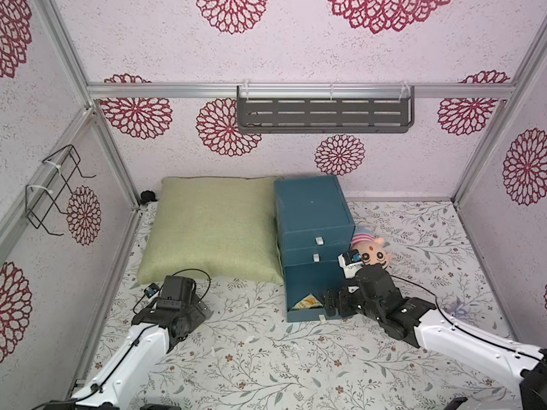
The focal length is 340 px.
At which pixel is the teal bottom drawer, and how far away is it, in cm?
(316, 279), 95.3 cm
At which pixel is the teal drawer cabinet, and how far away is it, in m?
(315, 218), 0.894 m
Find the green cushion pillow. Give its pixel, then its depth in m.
(232, 233), 0.988 m
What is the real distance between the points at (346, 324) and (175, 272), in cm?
48.0
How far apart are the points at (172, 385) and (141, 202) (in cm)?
69.2
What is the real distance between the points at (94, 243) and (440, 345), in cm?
96.1
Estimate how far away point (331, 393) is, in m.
0.826
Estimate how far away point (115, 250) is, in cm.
116.5
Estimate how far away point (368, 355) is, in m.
0.883
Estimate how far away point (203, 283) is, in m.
1.020
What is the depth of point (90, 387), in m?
0.451
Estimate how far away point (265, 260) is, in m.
0.966
